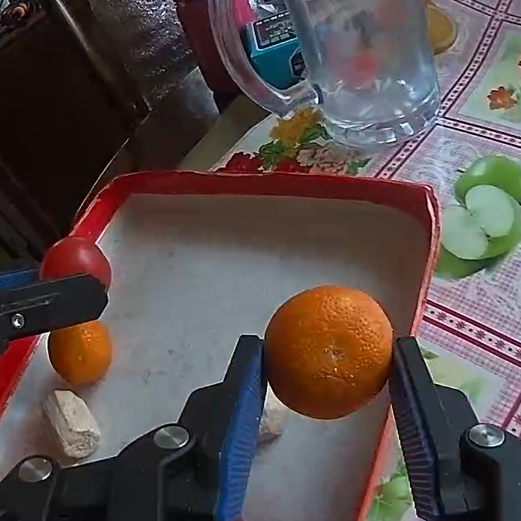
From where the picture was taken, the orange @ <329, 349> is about 4.3 in away.
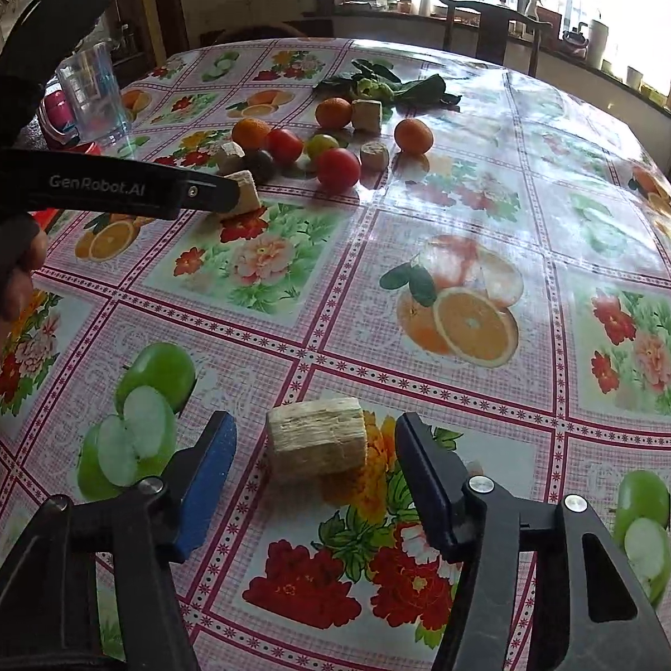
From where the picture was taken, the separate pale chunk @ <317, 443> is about 4.3 in away.
